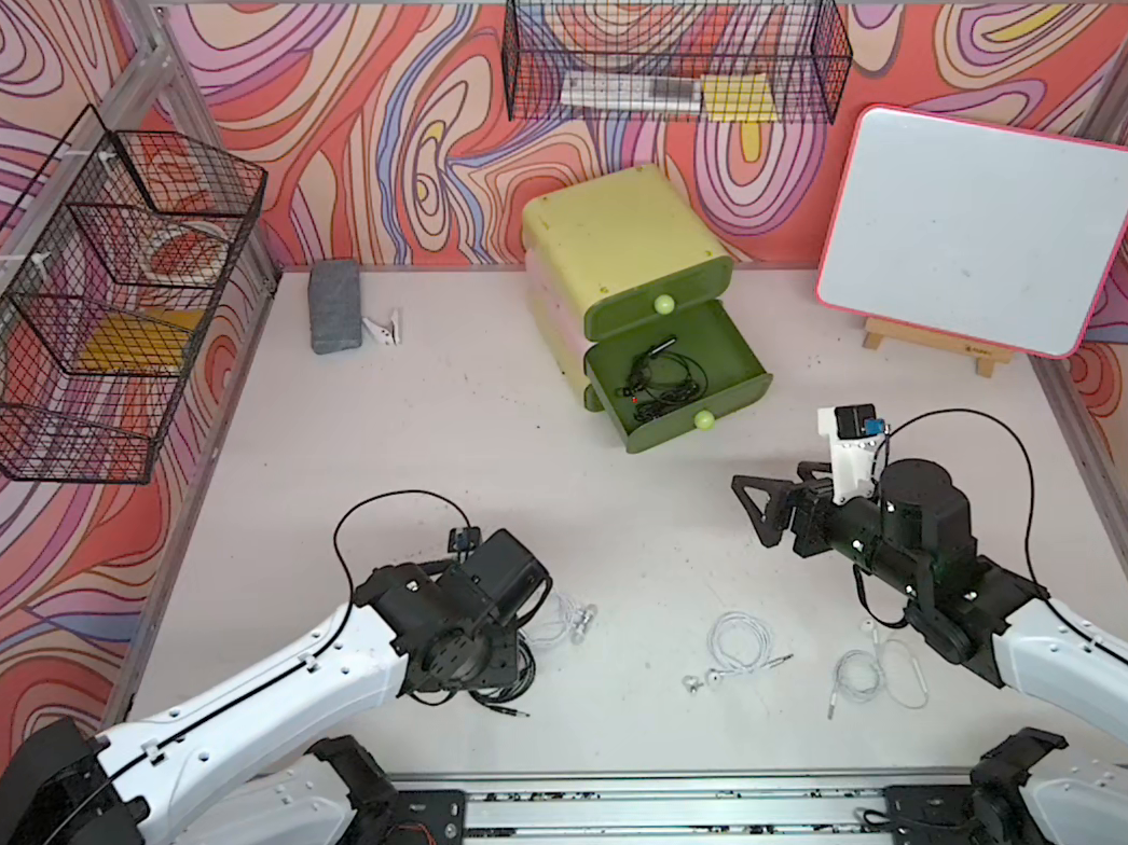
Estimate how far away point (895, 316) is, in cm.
109.3
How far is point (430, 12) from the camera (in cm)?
95.4
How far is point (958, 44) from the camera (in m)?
0.991
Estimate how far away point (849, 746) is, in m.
0.823
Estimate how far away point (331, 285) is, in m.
1.166
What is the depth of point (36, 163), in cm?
73.9
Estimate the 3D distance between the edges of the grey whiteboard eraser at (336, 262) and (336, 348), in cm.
14.6
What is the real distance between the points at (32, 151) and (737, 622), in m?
0.859
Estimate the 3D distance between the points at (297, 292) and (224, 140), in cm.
24.3
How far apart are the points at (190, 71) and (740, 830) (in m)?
1.064
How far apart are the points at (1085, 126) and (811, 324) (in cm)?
44.1
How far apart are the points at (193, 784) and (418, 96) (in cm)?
83.1
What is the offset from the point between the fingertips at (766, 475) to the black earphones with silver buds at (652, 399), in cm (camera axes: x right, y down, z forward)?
-11.3, -7.2, 12.3
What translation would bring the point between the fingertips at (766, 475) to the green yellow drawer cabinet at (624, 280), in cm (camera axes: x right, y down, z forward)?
-14.8, -21.2, 7.0
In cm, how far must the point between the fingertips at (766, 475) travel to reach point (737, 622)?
17.6
